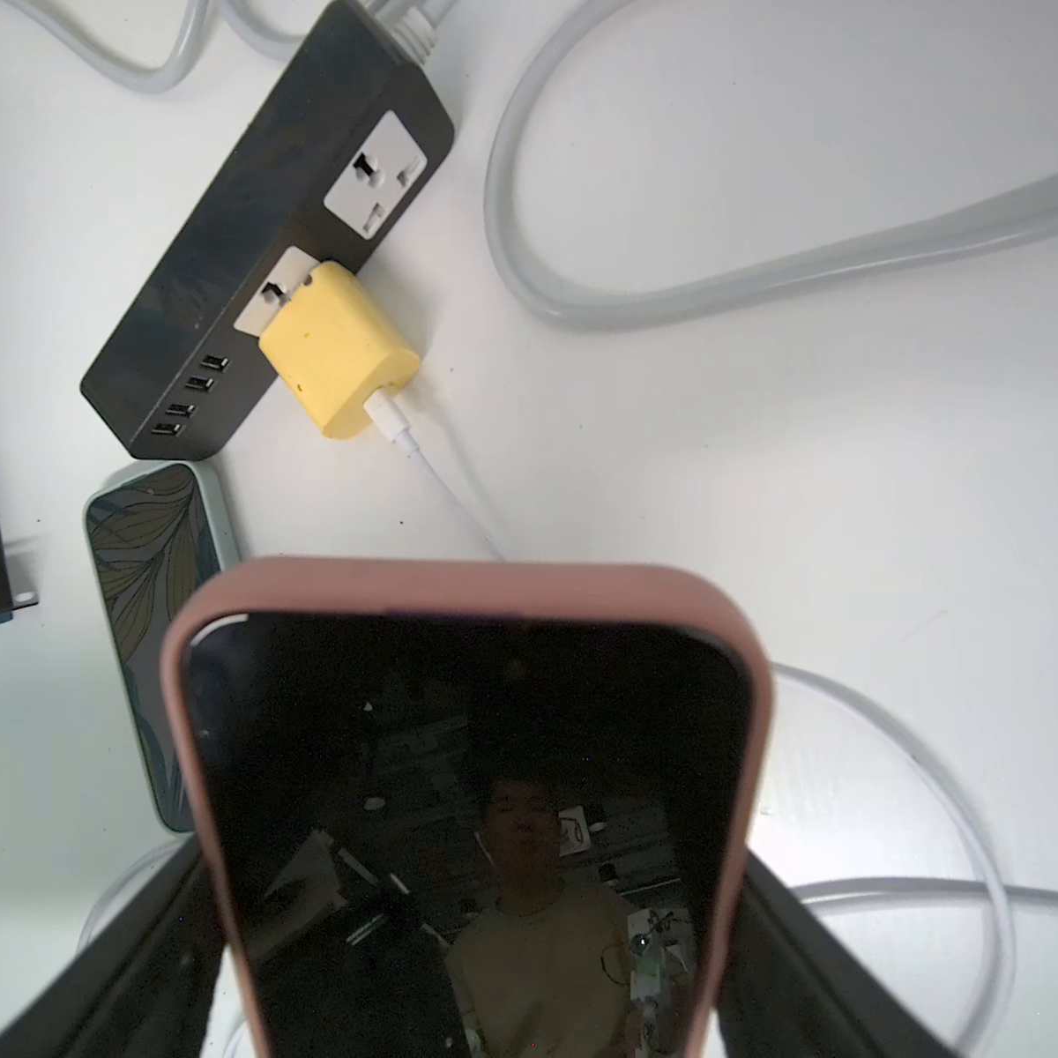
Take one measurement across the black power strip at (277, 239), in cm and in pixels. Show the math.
True size ~ 15.3 cm
Opposite edges: (131, 454), (405, 53)
Size in the image = sqrt((405 - 131)**2 + (454 - 53)**2) = 486 px
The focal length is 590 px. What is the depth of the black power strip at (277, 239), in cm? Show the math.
Depth = focal length * true size / size in the image = 590 * 15.3 / 486 = 18.6 cm
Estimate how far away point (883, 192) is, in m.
0.177
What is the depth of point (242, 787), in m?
0.079
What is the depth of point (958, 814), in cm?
17.6
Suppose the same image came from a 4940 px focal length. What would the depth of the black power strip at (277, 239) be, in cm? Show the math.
Depth = focal length * true size / size in the image = 4940 * 15.3 / 486 = 155.5 cm
